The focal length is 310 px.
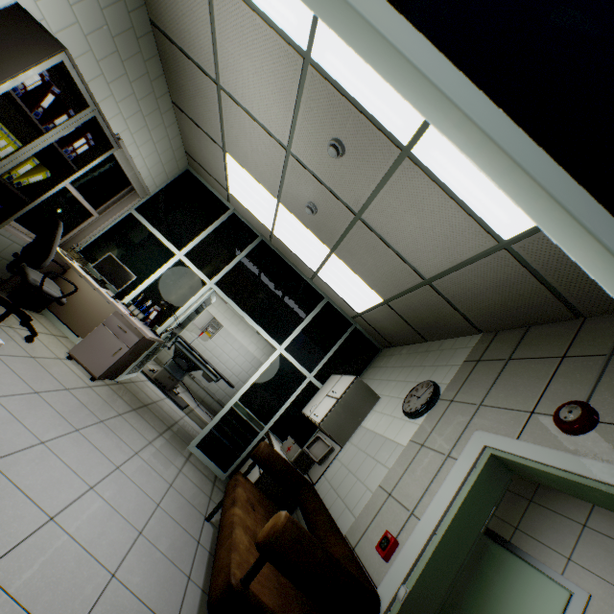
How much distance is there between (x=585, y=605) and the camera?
3559mm

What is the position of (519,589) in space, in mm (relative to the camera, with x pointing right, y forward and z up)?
(2877, 4156, -3825)

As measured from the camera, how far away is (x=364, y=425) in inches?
151

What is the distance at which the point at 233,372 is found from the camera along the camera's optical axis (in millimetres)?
8391

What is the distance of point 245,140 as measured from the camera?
3635 millimetres

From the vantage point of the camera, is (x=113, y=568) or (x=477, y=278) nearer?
(x=113, y=568)

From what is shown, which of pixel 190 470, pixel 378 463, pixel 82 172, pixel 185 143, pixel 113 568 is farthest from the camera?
pixel 185 143

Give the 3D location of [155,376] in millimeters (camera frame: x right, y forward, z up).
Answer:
(-3070, 6238, -1413)

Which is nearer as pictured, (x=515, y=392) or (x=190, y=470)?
(x=515, y=392)

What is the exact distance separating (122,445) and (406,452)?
9.31 feet

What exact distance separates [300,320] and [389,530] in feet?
11.4

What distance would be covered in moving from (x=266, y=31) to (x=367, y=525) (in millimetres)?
3921

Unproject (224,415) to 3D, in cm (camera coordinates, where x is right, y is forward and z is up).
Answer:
(-130, 481, -171)

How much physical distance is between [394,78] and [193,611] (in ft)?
10.1

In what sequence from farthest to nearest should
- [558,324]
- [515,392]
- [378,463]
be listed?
[378,463], [558,324], [515,392]

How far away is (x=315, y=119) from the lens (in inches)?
104

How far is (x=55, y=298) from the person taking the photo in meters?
3.36

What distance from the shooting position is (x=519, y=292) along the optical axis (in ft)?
8.20

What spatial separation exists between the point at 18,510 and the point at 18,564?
33 centimetres

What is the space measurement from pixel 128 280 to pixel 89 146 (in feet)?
6.52

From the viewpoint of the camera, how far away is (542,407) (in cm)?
198

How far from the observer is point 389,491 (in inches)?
100

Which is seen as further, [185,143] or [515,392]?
[185,143]
